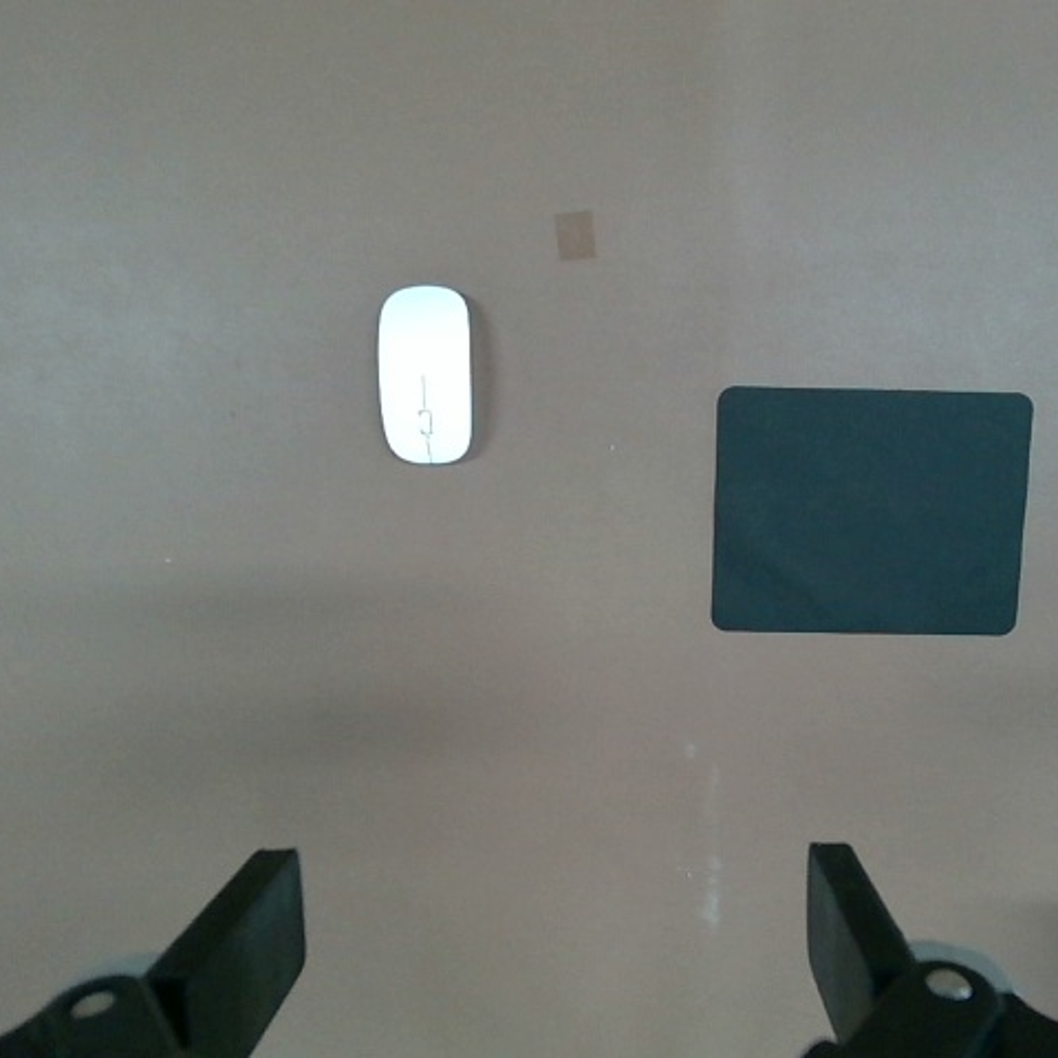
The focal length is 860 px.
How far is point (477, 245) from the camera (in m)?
0.540
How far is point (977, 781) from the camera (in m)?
0.592
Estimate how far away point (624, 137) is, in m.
0.530
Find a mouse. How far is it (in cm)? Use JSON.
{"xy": [428, 378], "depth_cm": 54.6}
